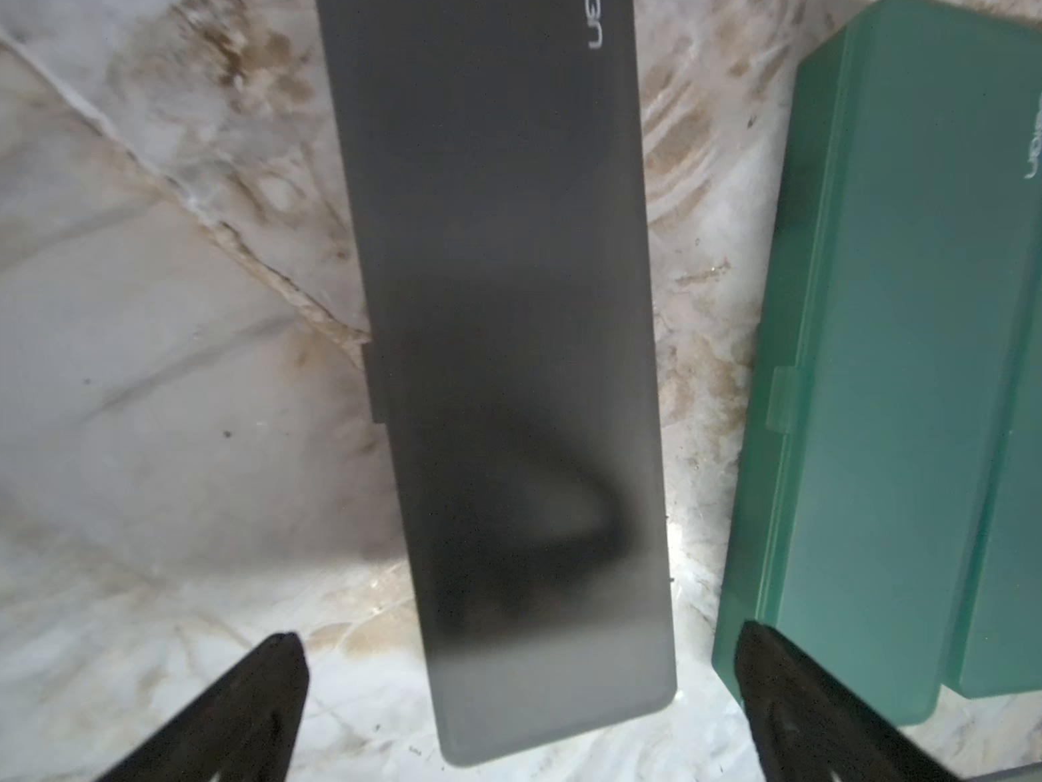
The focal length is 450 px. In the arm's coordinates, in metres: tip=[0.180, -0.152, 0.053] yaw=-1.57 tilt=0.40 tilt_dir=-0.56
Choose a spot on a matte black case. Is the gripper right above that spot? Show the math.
Matte black case: at (486, 96)
Where the gripper would land: (506, 602)
Offset right in the image ≈ -0.004 m
Offset up in the image ≈ 0.111 m
Image right, in the arm's axes = (cos(yaw), sin(yaw)) = (cos(-1.57), sin(-1.57)) = (0.001, -1.000)
Image up, in the arm's axes = (-sin(yaw), cos(yaw)) = (1.000, 0.001)
Move = offset right * image right + offset up * image up = -0.004 * (0.001, -1.000) + 0.111 * (1.000, 0.001) = (0.111, 0.004) m
New position = tip + move = (0.180, -0.152) + (0.111, 0.004) = (0.291, -0.148) m
Distance to move = sqrt(0.111^2 + 0.004^2) = 0.111 m
Lined up (within 0.02 m)? 0.111 >= 0.02, so no
